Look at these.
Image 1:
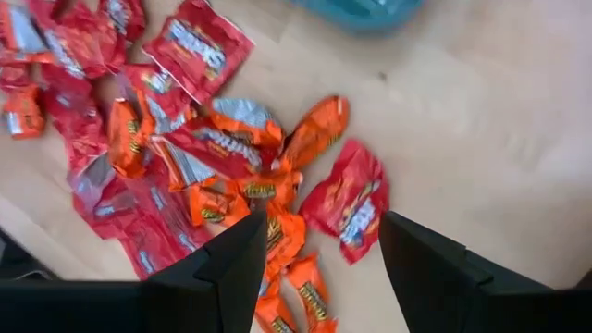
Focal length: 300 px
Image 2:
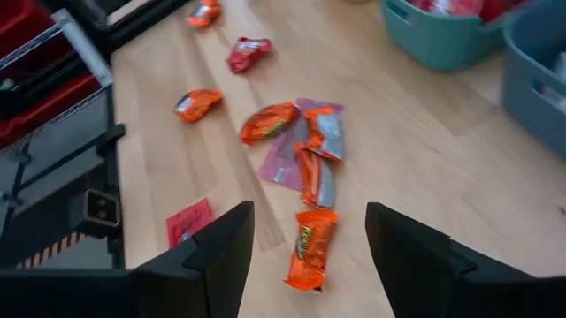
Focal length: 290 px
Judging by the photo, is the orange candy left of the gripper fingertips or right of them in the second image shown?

left

